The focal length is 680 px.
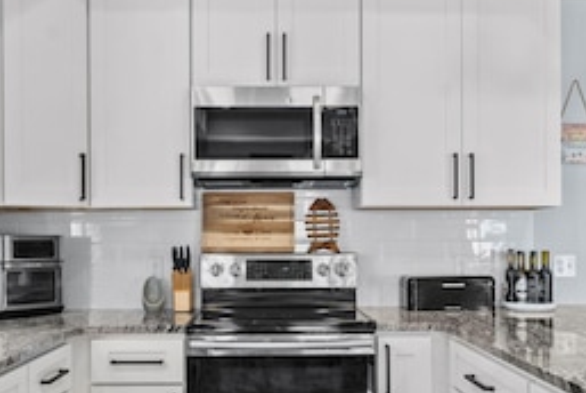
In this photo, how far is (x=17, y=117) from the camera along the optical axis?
2.83 metres

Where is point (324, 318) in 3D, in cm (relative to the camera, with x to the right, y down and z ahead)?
(14, 54, 297)

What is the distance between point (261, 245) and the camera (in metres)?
3.38

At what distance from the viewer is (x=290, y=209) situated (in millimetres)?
3409

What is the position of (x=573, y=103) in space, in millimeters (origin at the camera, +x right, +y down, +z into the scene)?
(1413, -460, 3528)

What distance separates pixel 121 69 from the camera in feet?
10.2

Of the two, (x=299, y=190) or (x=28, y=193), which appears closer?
(x=28, y=193)

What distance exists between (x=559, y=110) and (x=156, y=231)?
2.02 meters

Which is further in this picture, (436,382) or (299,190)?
(299,190)

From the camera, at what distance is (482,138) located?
320cm

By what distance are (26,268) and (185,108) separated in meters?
1.00

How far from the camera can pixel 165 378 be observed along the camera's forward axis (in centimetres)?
271

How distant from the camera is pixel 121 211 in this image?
3414 millimetres

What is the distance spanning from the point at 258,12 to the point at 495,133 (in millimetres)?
1224

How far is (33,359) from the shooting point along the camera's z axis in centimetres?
227

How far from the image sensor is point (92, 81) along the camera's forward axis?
3104 mm

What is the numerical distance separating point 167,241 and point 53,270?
0.57 m

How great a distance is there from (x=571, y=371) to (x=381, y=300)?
5.73ft

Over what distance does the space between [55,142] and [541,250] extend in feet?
7.82

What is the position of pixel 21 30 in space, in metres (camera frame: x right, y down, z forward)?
(-1.14, -0.69, 2.88)
